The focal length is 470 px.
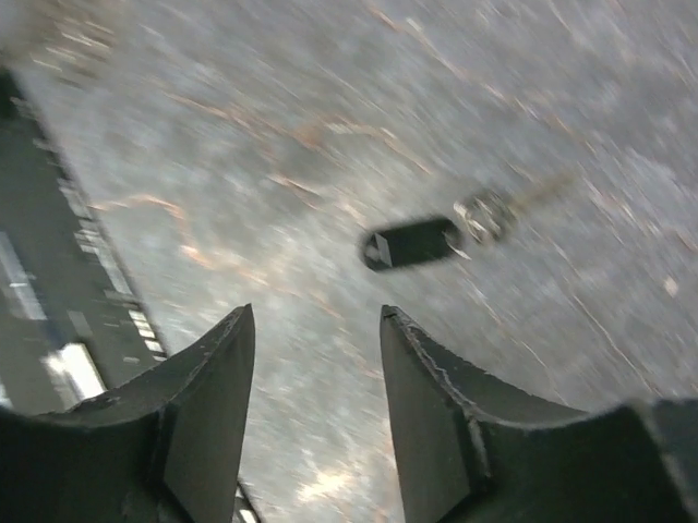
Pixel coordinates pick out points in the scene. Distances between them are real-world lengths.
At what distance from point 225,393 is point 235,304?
158 millimetres

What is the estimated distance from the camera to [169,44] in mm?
272

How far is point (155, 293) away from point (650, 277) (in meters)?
0.248

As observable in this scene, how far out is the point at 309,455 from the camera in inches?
9.43

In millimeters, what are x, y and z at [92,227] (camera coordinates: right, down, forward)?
(-157, -21, 278)

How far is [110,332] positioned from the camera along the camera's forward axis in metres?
0.271

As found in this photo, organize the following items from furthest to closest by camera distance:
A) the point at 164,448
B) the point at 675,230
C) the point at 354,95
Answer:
the point at 354,95, the point at 675,230, the point at 164,448

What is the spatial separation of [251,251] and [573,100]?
0.171 metres

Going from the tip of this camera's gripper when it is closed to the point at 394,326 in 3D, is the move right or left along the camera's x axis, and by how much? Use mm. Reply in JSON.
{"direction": "right", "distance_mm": 22}

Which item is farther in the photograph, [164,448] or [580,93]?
[580,93]

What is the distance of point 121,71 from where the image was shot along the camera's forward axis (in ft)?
0.916

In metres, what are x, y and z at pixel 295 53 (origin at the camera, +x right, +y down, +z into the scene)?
(-0.029, -0.112, 0.252)

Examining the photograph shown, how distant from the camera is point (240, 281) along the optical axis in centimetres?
25.3

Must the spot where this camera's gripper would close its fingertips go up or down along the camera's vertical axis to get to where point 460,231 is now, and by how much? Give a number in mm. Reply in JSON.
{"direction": "up", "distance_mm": 31}

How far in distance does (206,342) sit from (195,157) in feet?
0.596

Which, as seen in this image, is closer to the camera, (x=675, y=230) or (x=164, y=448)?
(x=164, y=448)

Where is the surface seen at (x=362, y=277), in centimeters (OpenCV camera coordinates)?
(0.6, 0.8, 23.7)

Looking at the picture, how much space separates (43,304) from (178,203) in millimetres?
112

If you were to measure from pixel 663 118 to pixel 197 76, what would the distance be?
0.766ft

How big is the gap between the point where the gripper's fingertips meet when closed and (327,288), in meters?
0.093

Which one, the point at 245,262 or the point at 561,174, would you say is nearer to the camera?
the point at 561,174

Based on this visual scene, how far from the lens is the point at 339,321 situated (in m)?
0.239

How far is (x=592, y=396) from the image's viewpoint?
211 millimetres

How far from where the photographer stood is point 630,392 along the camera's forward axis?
0.207m

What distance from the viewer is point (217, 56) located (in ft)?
0.865

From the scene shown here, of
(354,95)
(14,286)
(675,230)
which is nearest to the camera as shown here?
(675,230)

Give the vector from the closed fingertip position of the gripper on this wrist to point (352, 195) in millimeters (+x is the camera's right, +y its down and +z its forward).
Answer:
(12, -51, 92)
